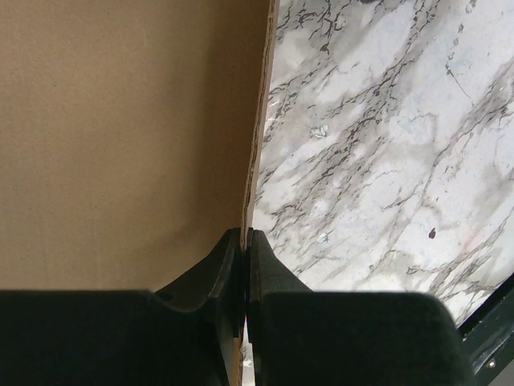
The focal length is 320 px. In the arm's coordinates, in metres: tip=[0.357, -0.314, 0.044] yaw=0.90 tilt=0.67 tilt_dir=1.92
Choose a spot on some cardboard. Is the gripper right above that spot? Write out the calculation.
Cardboard: pixel (132, 100)
Where the gripper would land: (230, 219)
Error right in the image ≈ -0.042 m
Error up in the image ≈ 0.061 m
Image right, in the arm's axes = (cos(yaw), sin(yaw)) = (cos(0.90), sin(0.90)) = (0.622, 0.783)
Image up, in the arm's axes = (-sin(yaw), cos(yaw)) = (-0.783, 0.622)
Move = error right · image right + error up · image up = -0.042 · (0.622, 0.783) + 0.061 · (-0.783, 0.622) = (-0.074, 0.005) m
New position = tip + move = (0.357, -0.314) + (-0.074, 0.005) = (0.283, -0.309) m
Distance to move = √((-0.074)² + 0.005²) = 0.074 m
Lined up (within 0.02 m)? 0.074 ≥ 0.02, so no
